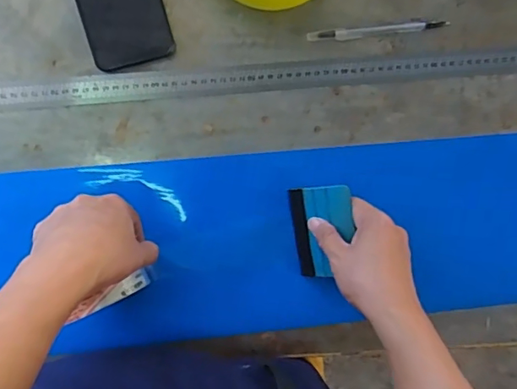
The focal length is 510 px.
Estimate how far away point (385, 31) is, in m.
0.537
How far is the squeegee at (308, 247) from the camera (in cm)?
53.8
